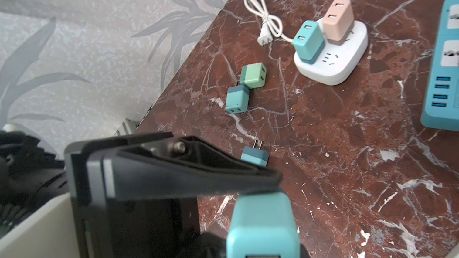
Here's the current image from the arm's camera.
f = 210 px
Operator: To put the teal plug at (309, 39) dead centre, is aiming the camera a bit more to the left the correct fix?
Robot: No
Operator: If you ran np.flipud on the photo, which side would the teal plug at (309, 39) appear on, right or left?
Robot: Right
